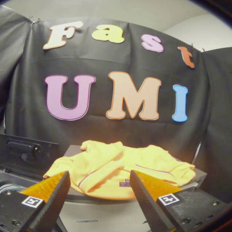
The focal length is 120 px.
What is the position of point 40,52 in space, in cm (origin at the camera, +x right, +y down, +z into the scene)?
(-47.3, -49.8, 55.4)

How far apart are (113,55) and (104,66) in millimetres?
109

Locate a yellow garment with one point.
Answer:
(117,166)

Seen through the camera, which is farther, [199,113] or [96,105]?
[199,113]

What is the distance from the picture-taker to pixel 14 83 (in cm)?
49.8

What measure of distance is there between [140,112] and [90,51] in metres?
0.509

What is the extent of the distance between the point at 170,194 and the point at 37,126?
0.730 meters

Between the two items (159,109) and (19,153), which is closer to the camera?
(19,153)

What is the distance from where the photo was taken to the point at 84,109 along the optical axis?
2.075 feet

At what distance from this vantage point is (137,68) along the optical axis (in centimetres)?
65.3

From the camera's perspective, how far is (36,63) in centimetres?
55.9

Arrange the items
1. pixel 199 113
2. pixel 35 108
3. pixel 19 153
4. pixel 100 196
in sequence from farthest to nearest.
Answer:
pixel 199 113 > pixel 35 108 > pixel 19 153 > pixel 100 196

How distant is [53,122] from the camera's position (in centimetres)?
61.3

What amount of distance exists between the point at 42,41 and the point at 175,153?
4.275ft

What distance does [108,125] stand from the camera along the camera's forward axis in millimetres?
656

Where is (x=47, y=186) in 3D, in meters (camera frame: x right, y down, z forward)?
(-0.064, 0.078, 0.081)

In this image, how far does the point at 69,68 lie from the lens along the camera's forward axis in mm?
602

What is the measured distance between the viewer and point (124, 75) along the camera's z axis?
2.078ft
